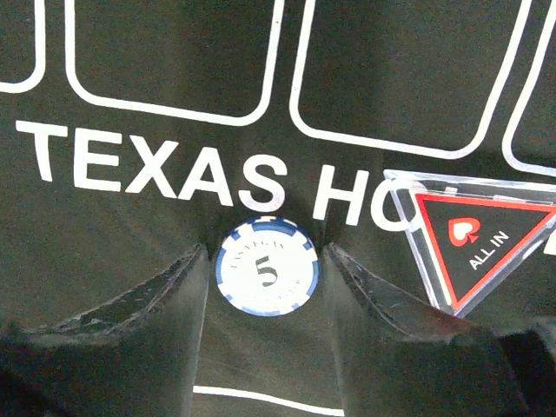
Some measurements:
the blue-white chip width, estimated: 38 millimeters
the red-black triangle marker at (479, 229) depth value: 137 millimeters
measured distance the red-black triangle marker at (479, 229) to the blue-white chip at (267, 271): 80 millimeters
